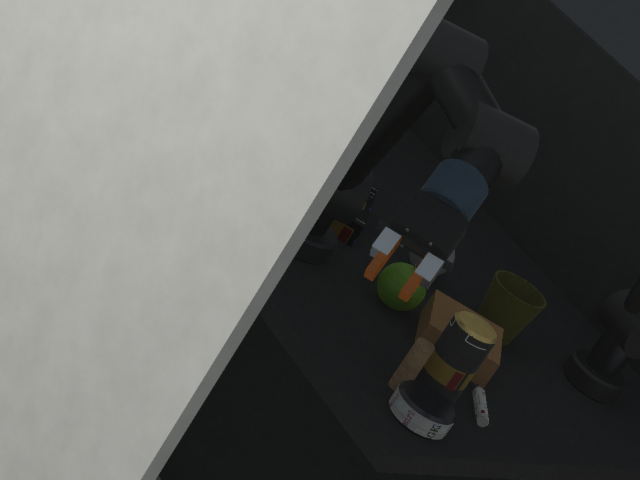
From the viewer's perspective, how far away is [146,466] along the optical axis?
1925 mm

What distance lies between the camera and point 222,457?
352.4cm

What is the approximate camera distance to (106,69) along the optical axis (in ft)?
6.795

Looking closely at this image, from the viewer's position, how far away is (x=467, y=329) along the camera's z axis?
2295 millimetres

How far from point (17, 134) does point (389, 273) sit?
0.600 meters

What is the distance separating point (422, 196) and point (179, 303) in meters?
0.421

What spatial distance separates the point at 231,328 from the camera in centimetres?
185.3

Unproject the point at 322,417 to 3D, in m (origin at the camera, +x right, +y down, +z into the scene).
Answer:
(0.005, 0.334, 3.335)

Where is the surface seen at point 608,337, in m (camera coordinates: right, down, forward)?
(0.429, 0.145, 2.634)

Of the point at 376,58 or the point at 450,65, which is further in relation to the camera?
the point at 450,65

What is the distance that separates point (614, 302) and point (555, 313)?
24.2 cm

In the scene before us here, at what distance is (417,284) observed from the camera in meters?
2.159

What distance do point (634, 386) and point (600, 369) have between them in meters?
0.159

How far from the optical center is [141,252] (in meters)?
1.979

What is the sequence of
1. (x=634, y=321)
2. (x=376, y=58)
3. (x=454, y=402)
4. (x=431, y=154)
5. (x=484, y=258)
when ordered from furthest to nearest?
(x=431, y=154)
(x=484, y=258)
(x=634, y=321)
(x=454, y=402)
(x=376, y=58)

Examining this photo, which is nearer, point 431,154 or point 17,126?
point 17,126

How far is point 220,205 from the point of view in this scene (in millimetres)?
1891

